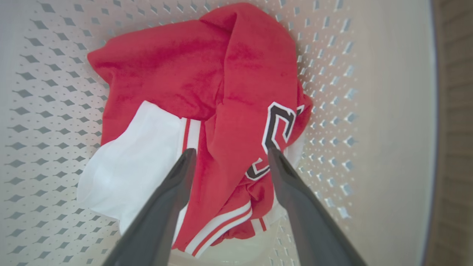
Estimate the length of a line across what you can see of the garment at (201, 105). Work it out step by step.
Real size ≈ 18.5 cm
Edge pixels: (178, 23), (235, 226)
Size in pixels = √((235 - 178)² + (226 - 23)²) = 211 px
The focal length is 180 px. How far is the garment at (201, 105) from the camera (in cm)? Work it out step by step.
Distance from the camera = focal length · real size / size in pixels = 180 · 18.5 / 211 = 15.8 cm
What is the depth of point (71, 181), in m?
0.164
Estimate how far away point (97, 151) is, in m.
0.185
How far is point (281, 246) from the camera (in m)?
0.173
